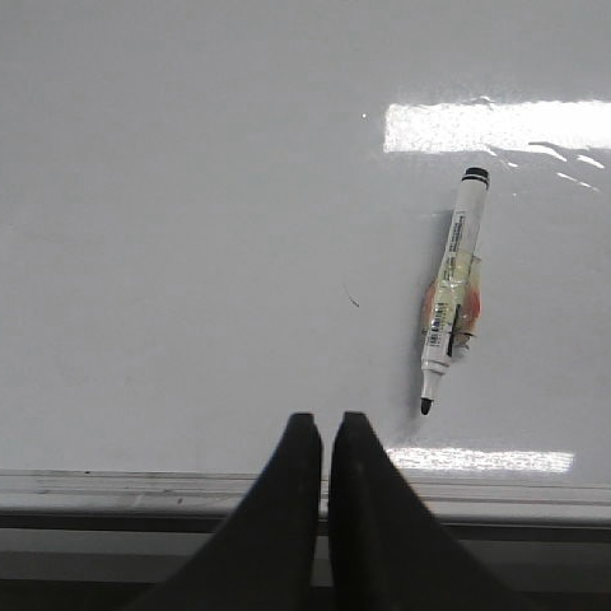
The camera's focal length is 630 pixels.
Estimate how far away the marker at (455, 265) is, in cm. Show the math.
Actual size ≈ 14.0 cm
Edges: (422, 412), (477, 168)
Apparent size = √((477 - 422)² + (412 - 168)²) = 250 px
Distance = focal length × actual size / apparent size = 630 × 14.0 / 250 = 35.3 cm
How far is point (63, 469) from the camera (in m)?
0.312
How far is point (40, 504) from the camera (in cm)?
30.4
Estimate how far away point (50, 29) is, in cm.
40.2
